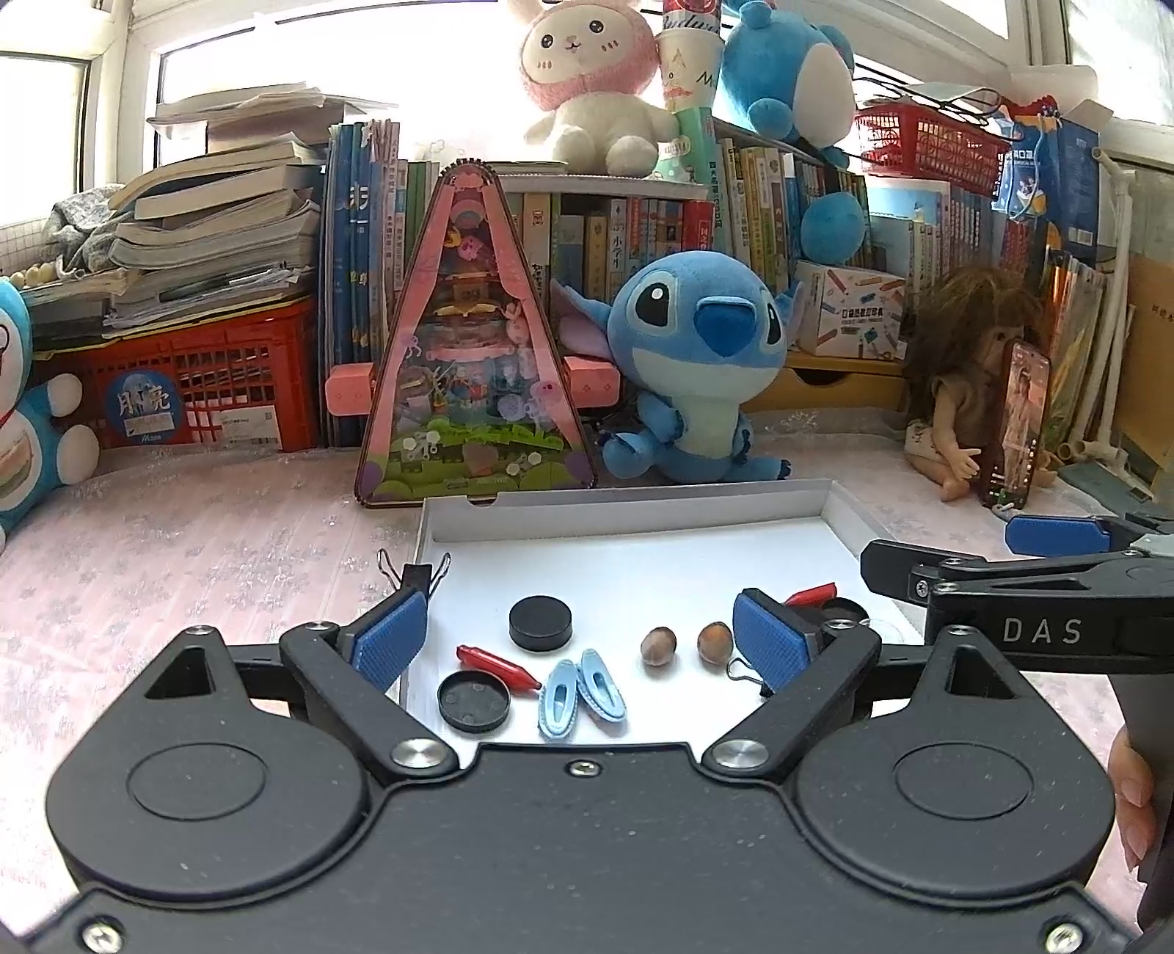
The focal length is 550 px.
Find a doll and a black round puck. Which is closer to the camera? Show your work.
Doll: at (968, 319), depth ≈ 43.0 cm
Black round puck: at (540, 621), depth ≈ 27.7 cm
Comparison: 27.7 < 43.0
Answer: black round puck
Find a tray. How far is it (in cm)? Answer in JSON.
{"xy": [633, 561], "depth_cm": 34.8}
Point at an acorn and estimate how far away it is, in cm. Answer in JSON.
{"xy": [715, 641], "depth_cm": 26.5}
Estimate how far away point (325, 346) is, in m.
0.44
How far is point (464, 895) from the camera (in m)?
0.04
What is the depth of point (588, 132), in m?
0.47
